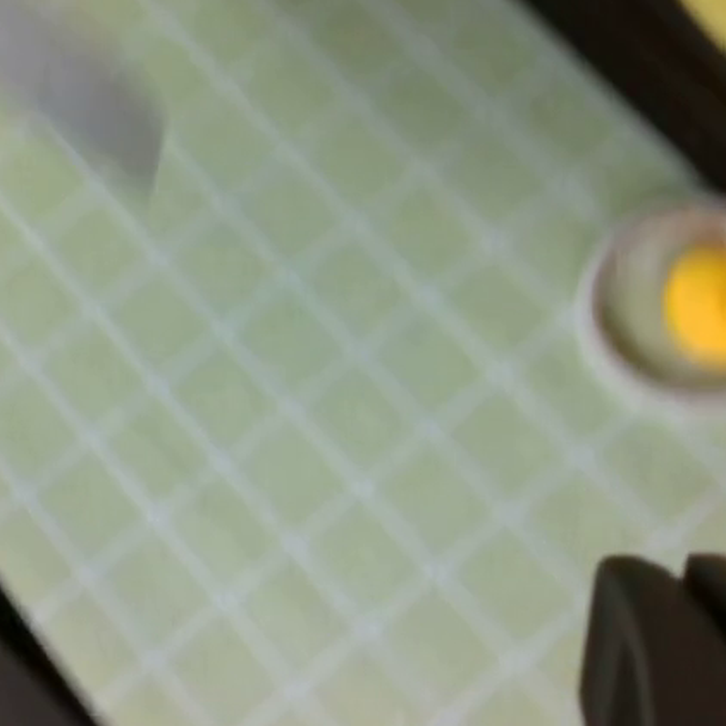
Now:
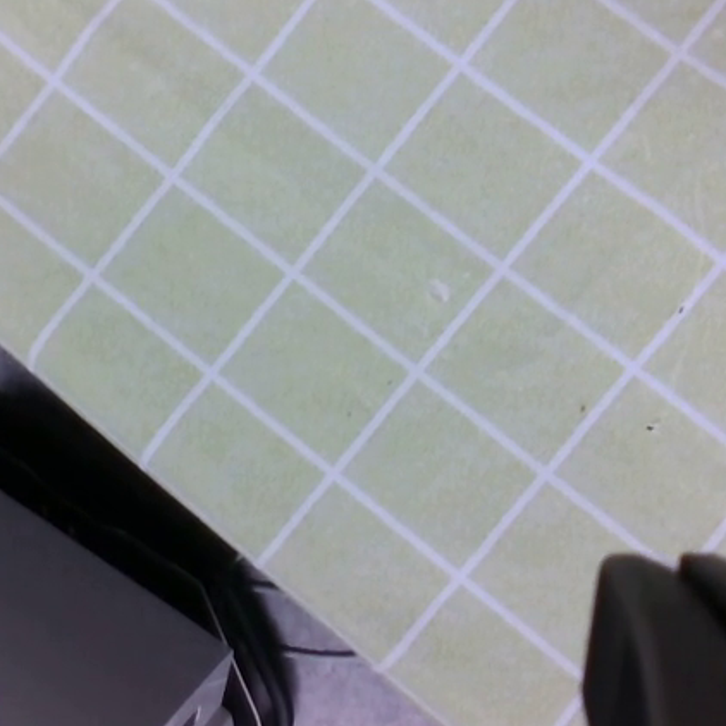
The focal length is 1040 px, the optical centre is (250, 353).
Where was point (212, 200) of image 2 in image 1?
[251, 629]
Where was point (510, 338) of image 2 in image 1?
out of view
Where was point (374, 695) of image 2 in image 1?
out of view
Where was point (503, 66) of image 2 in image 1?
[472, 579]
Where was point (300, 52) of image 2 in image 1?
[331, 537]
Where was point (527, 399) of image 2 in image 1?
out of view
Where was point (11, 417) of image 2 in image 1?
hidden
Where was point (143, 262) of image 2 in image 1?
[194, 664]
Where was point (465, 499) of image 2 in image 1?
out of view
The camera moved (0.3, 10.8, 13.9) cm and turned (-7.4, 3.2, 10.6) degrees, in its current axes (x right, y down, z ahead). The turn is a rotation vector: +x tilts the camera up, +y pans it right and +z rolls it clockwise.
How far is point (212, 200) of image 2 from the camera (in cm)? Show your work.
Match in image 1: (251, 629)
Lens distortion: small
Corrected for the turn = (251, 629) rotated by (7.4, -3.2, -10.6) degrees = (231, 491)
Shift in y = 491 − 200 = 291 px
Pixels from centre = 491 − 353 = 138 px
Depth = (focal length × move down − pixels from centre × move ahead) ÷ shift = (1040 × 10.8 − 138 × 13.9) ÷ 291 = (11232 − 1918.2) ÷ 291 = 9313.8 ÷ 291 = 32.0 cm
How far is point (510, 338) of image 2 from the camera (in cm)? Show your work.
Match in image 1: out of view, so can't triangulate
Estimated depth ≈ 31.5 cm
